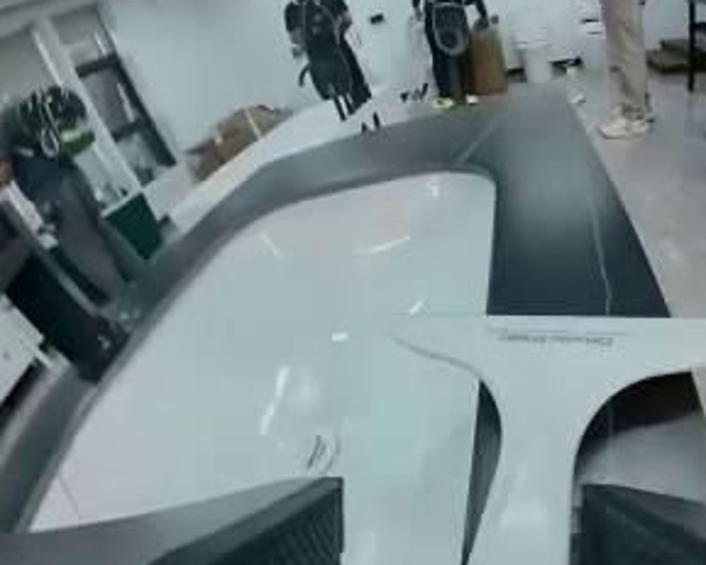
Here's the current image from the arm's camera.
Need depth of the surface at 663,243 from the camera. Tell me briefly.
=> The surface at 663,243 lies at roughly 1.05 metres from the camera.
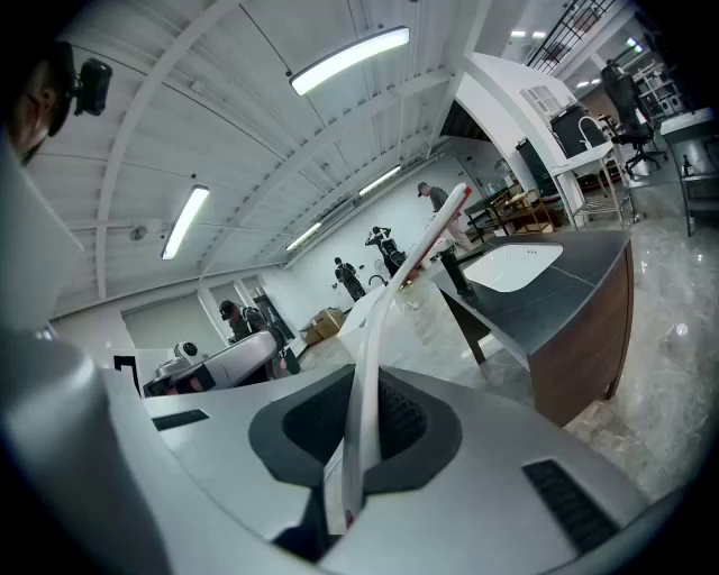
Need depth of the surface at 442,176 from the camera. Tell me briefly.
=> The surface at 442,176 lies at roughly 4.34 metres from the camera.
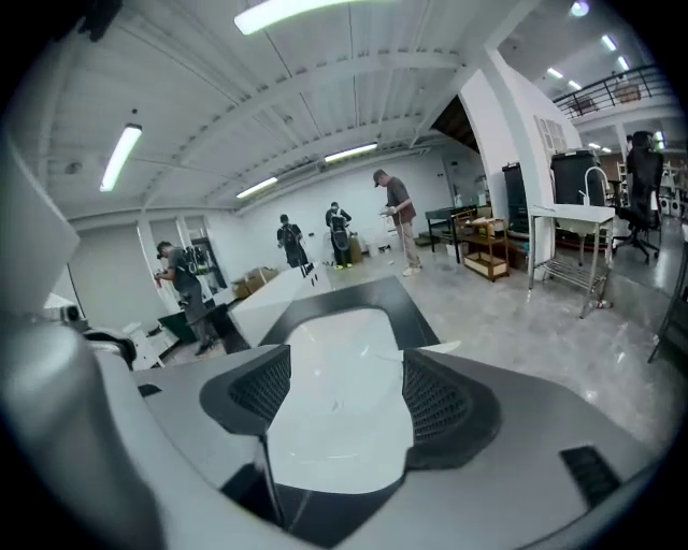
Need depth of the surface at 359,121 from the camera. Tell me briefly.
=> The surface at 359,121 lies at roughly 2.48 metres from the camera.
